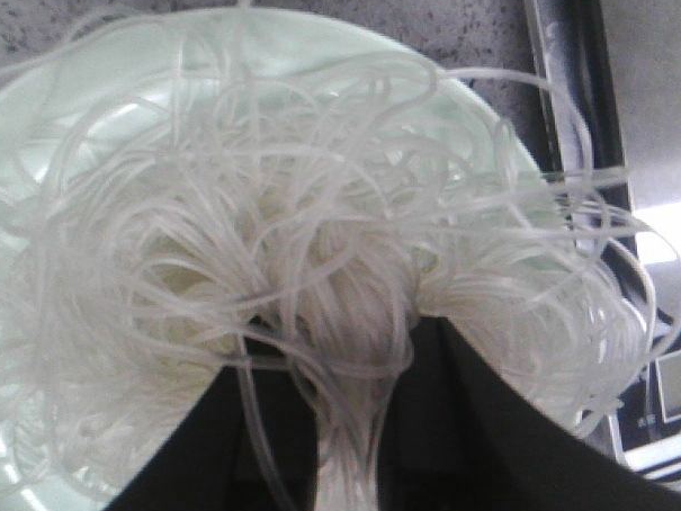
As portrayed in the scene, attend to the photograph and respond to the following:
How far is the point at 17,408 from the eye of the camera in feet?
0.442

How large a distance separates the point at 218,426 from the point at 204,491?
0.013 meters

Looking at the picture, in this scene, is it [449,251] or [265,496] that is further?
[449,251]

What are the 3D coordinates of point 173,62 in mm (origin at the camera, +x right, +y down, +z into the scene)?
(-39, -45, 129)

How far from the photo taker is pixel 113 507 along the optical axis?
67 mm

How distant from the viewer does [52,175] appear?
127 millimetres

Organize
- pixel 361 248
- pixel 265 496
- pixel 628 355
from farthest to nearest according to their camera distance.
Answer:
pixel 628 355, pixel 361 248, pixel 265 496

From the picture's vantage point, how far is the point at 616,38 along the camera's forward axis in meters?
0.139

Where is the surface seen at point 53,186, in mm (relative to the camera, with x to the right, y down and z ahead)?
(-66, -16, 128)

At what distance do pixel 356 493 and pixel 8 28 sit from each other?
0.142 meters

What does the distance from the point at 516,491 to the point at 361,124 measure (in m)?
0.086

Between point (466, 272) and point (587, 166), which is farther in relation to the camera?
point (587, 166)

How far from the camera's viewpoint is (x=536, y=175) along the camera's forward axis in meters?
0.139

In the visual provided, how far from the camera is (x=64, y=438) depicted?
0.133 meters

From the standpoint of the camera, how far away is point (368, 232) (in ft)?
0.376

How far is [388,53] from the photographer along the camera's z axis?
0.430 feet

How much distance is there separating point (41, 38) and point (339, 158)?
0.292 feet

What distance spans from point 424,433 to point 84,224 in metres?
0.087

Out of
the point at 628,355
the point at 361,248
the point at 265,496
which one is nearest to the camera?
the point at 265,496

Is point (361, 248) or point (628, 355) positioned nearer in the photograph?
point (361, 248)

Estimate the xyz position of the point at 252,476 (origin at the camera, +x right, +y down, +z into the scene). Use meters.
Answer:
(-0.012, 0.030, 0.076)

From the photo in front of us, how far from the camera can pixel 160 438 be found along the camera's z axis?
126 millimetres

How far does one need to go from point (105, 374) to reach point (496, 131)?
0.353ft
